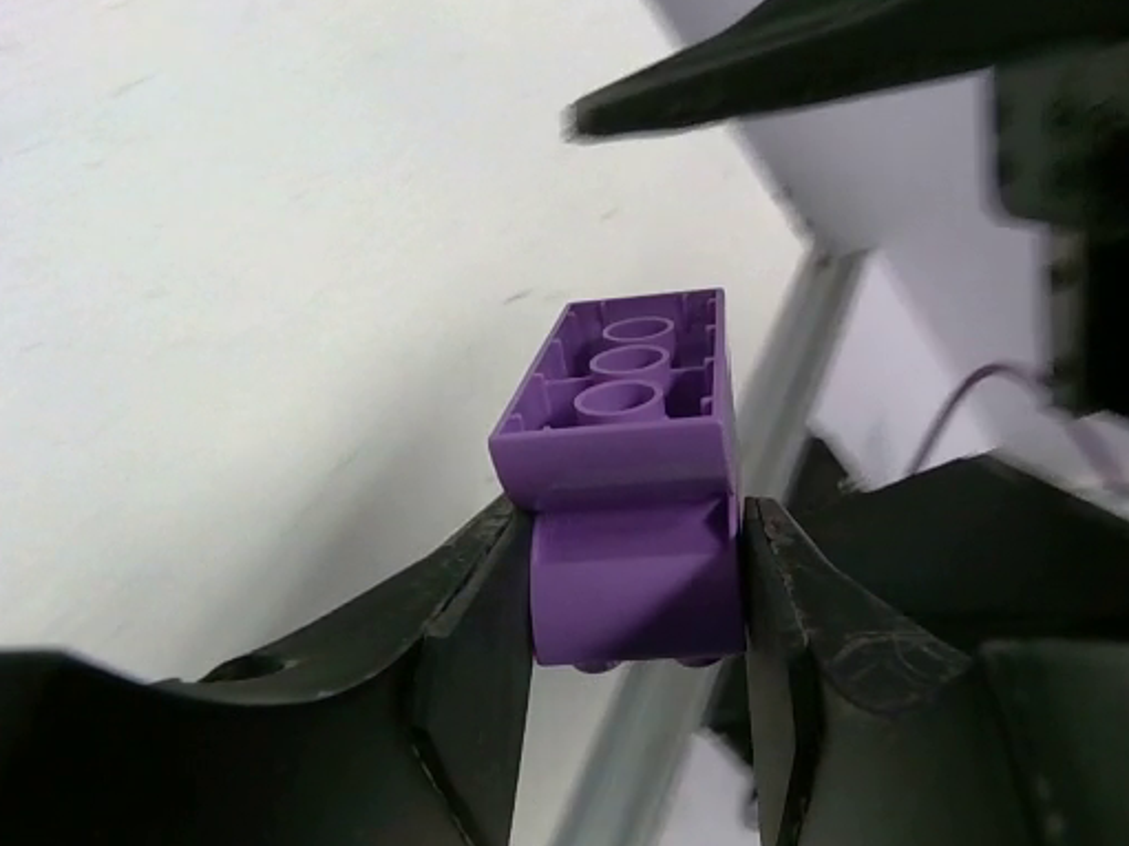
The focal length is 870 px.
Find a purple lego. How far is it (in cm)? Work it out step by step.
Position in the image: (615, 436)
Opposite edges: (507, 492), (734, 473)
Size in pixels = √((734 - 507)² + (492 - 473)²) = 228 px
Actual size ≈ 3.2 cm
Depth = focal length · actual size / size in pixels = 870 · 3.2 / 228 = 12.2 cm
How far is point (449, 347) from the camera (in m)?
0.350
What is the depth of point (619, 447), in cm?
11.8
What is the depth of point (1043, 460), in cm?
73.9
